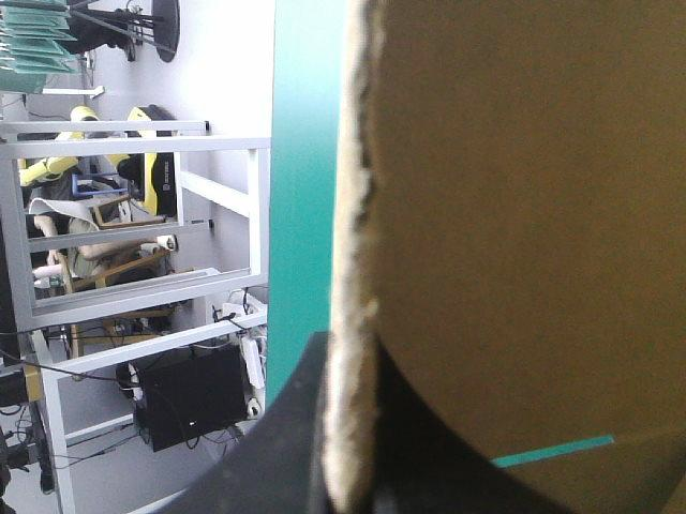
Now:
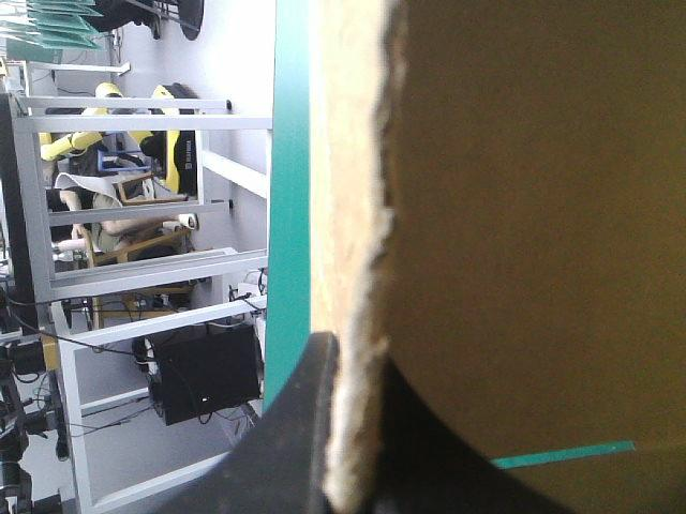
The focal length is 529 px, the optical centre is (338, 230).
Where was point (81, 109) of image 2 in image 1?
[55, 134]
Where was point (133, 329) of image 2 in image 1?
[116, 354]
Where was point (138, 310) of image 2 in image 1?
[119, 335]
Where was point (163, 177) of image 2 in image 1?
[141, 199]
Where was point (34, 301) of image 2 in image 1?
[16, 330]
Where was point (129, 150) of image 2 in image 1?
[103, 173]
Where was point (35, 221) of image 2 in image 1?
[16, 248]
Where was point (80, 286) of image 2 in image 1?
[59, 313]
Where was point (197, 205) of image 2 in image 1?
[177, 226]
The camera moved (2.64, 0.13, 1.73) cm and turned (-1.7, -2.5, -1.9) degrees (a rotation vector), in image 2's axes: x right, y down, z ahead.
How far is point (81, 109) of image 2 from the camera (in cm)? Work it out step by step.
In image 1: (55, 134)
Lens distortion: small
Without the rotation = (55, 134) rotated by (1.7, 2.5, 1.9) degrees = (86, 111)
Parallax in x = 86 - 81 = 5 px, too small to triangulate
Estimated depth ≈ 323.4 cm
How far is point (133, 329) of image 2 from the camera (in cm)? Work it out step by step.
In image 1: (116, 354)
Lens distortion: small
Without the rotation = (116, 354) rotated by (1.7, 2.5, 1.9) degrees = (140, 329)
Parallax in x = 140 - 133 = 7 px, too small to triangulate
Estimated depth ≈ 192.3 cm
